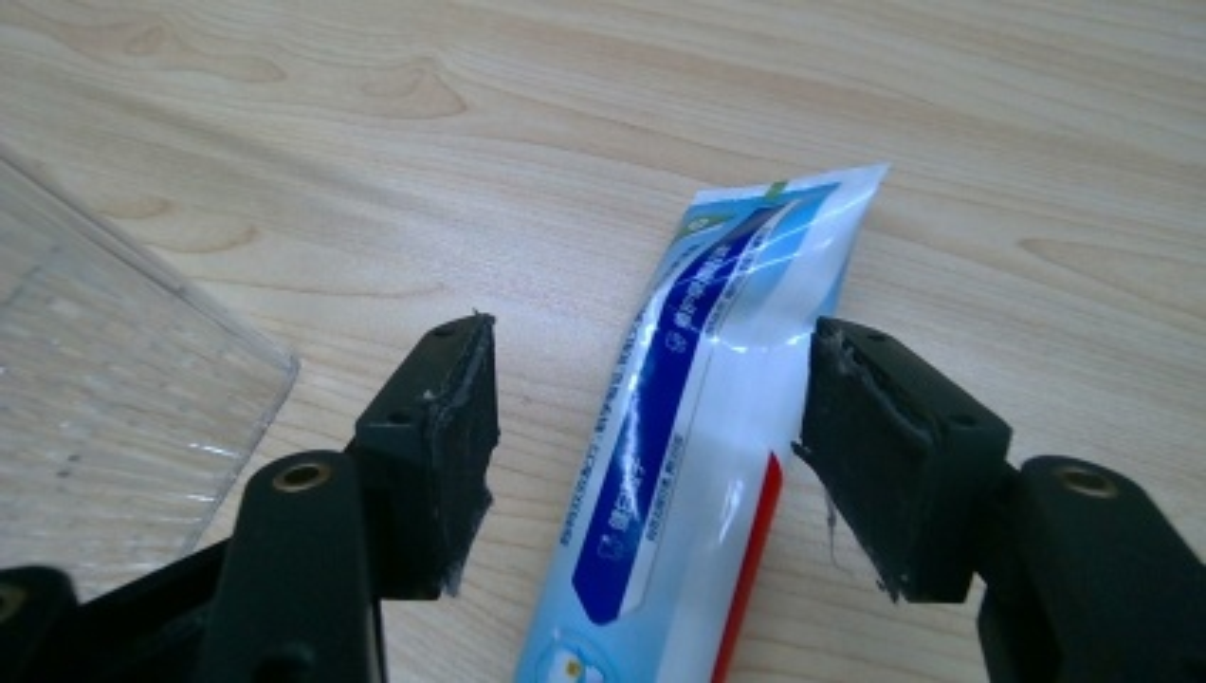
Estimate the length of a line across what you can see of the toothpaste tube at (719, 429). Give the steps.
Real size: about 4.2 cm
Edge pixels: (607, 393), (788, 451)
Apparent size = sqrt((788 - 607)^2 + (451 - 393)^2) = 190 px
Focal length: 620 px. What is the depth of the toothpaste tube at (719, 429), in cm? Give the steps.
Depth = focal length * real size / apparent size = 620 * 4.2 / 190 = 13.7 cm
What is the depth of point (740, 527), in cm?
12.8
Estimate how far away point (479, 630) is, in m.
0.150
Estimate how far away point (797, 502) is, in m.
0.155
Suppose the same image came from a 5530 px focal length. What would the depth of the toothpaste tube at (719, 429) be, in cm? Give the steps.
Depth = focal length * real size / apparent size = 5530 * 4.2 / 190 = 122.2 cm
